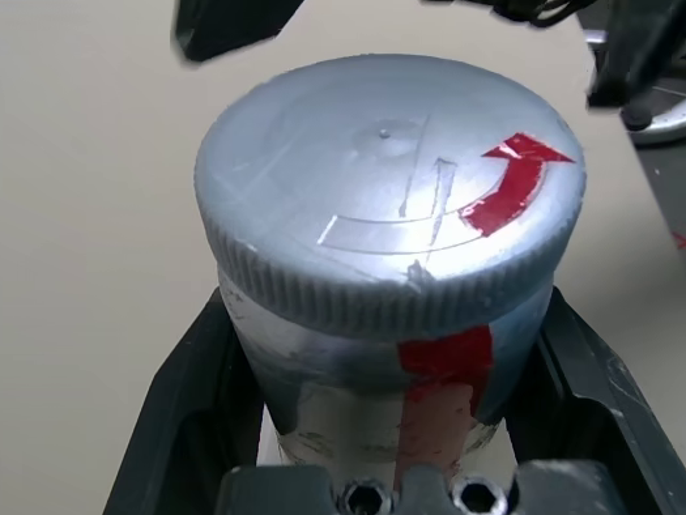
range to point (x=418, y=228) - 0.069 meters.
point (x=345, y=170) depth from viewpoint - 0.075 meters.
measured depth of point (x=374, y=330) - 0.067 meters.
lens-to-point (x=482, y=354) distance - 0.075 meters.
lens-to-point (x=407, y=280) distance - 0.064 meters.
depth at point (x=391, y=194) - 0.072 meters.
